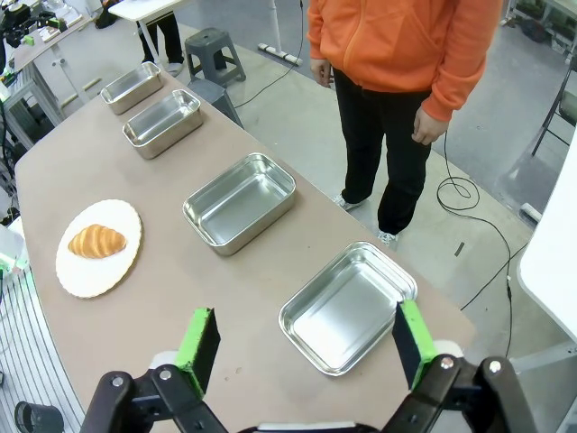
<question>Please identify which of the spot at pixel (228, 38) and the bread at pixel (96, 242) is nearest the camera.</question>
<answer>bread at pixel (96, 242)</answer>
<question>Which is the more faraway one, the spot at pixel (529, 397) or the spot at pixel (211, 394)?</question>
<answer>spot at pixel (529, 397)</answer>
<question>Which is further into the scene, the spot at pixel (269, 99) or the spot at pixel (90, 110)?</question>
<answer>spot at pixel (269, 99)</answer>
<question>How far is the spot at pixel (267, 39) from where the picture was taken, in centimetres? A rough figure will do. Digits only.</question>
<answer>261</answer>
<question>Find the distance between the spot at pixel (535, 388) and the camera. Answer in centimetres. A rough figure will do. Digits only.</question>
<answer>99</answer>
